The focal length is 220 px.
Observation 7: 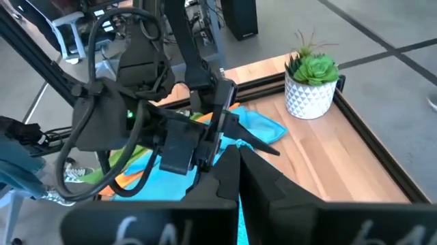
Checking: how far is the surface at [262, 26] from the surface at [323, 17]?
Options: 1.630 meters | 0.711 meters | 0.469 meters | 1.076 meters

0.711 meters

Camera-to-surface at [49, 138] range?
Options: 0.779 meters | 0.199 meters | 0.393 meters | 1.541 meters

0.779 meters

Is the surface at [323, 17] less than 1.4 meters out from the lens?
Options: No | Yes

No

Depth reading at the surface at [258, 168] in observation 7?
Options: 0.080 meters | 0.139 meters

0.080 meters

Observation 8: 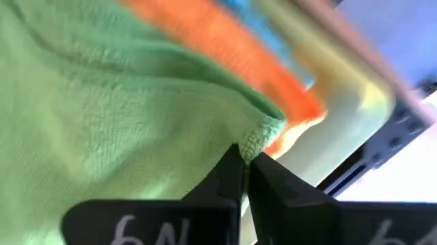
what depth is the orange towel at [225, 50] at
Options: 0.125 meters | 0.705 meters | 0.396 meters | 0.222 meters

0.125 meters

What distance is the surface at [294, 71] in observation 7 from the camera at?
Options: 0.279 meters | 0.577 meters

0.577 meters

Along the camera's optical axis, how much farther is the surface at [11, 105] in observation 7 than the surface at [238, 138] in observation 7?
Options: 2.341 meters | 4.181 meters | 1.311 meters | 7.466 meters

2.341 meters

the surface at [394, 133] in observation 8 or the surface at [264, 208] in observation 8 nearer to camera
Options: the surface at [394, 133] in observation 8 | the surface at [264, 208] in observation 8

the surface at [264, 208] in observation 8

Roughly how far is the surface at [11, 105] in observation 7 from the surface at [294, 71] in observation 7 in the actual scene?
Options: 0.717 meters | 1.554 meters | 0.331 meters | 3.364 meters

3.364 meters

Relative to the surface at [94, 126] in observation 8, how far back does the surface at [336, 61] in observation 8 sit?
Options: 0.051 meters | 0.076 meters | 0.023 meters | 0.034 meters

0.023 meters

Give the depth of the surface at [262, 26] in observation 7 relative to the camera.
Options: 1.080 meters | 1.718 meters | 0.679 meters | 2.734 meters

2.734 meters

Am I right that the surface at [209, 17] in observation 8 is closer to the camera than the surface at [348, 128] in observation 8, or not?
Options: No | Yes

Yes

